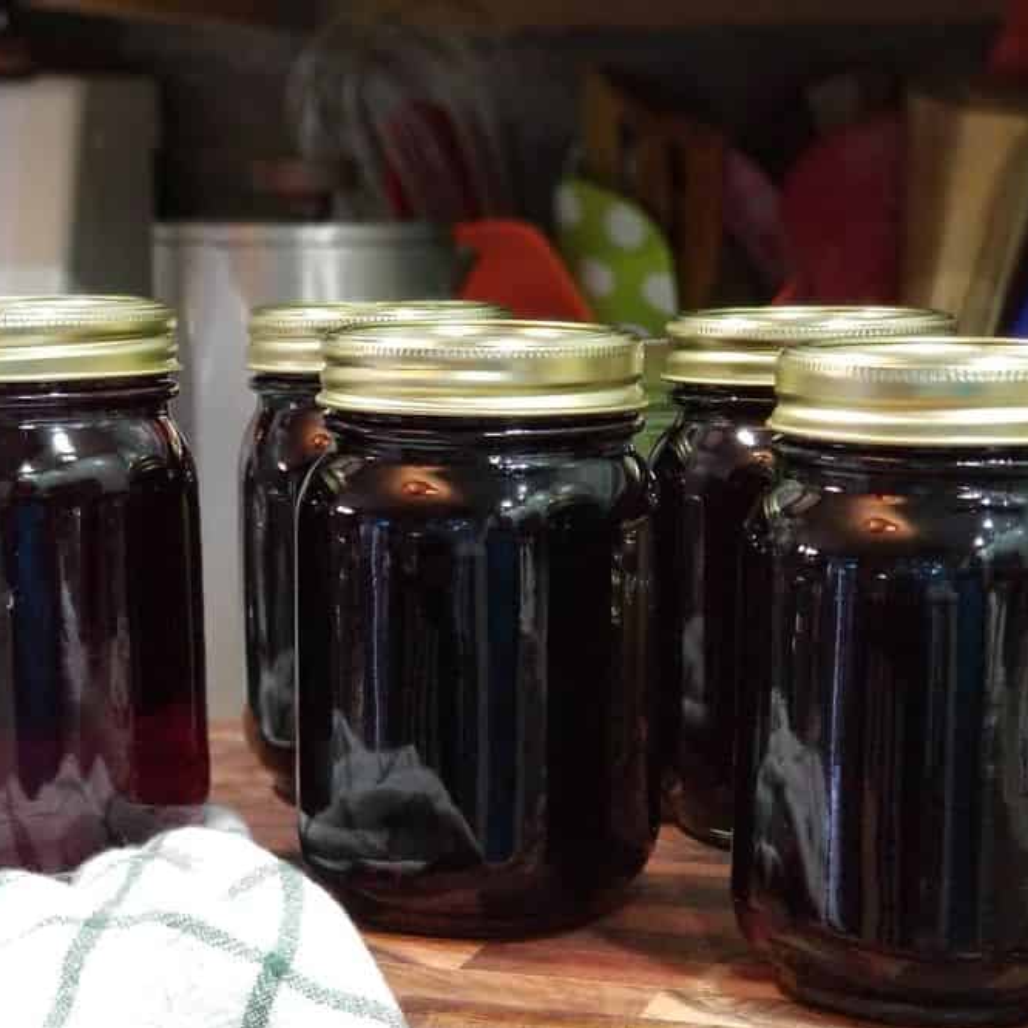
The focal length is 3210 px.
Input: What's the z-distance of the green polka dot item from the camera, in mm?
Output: Approx. 1058 mm
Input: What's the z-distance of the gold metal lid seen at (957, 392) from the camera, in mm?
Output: Approx. 664 mm
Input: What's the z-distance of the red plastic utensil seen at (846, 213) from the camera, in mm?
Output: Approx. 1045 mm
